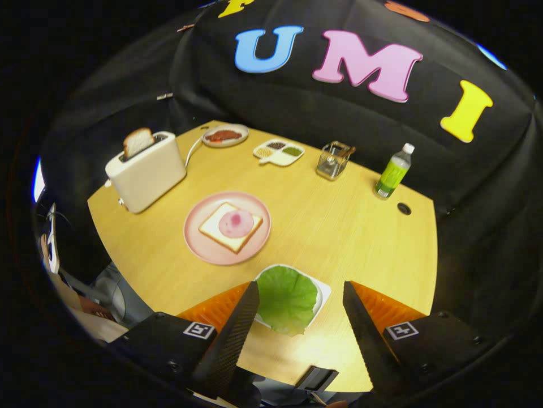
What depth does the camera see point (401, 317) at (cm)?
Answer: 6.5cm
depth from camera for point (447, 146)
Report lengths in cm.
Answer: 41.5cm
how far apart point (262, 128) and point (401, 317)
Report lengths in cm.
Answer: 93.3cm
